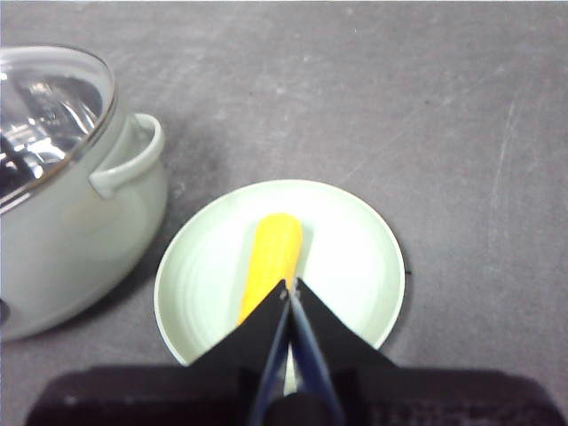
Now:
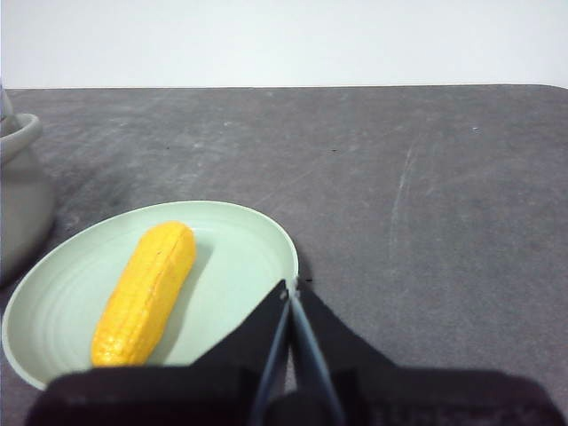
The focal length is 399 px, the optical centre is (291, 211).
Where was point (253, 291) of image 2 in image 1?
[358, 284]
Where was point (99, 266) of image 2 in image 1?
[216, 245]
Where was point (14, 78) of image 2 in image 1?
out of view
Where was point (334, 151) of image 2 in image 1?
[426, 104]
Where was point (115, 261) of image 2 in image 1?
[229, 240]
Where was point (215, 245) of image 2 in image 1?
[315, 226]
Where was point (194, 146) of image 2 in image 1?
[277, 92]
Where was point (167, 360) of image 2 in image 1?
hidden
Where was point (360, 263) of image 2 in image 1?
[458, 256]
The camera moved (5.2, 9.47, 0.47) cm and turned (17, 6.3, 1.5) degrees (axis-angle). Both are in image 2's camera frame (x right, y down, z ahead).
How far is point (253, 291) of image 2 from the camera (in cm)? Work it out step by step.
In image 1: (358, 284)
Lens distortion: small
Without the rotation = (358, 284) rotated by (-17, -6.3, -1.5) degrees = (322, 414)
Disparity in y = 414 - 291 = 123 px
Pixels from centre = 414 - 211 = 203 px
Depth = (focal length * move down - pixels from centre * move ahead) / disparity = (399 * 9.47 - 203 * 0.47) / 123 = (3778.53 - 95.41) / 123 = 3683.12 / 123 = 29.9 cm
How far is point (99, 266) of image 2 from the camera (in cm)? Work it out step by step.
In image 1: (216, 245)
Lens distortion: small
Without the rotation = (216, 245) rotated by (-17, -6.3, -1.5) degrees = (164, 377)
Disparity in y = 377 - 266 = 111 px
Pixels from centre = 377 - 211 = 166 px
Depth = (focal length * move down - pixels from centre * move ahead) / disparity = (399 * 9.47 - 166 * 0.47) / 111 = (3778.53 - 78.02) / 111 = 3700.51 / 111 = 33.3 cm
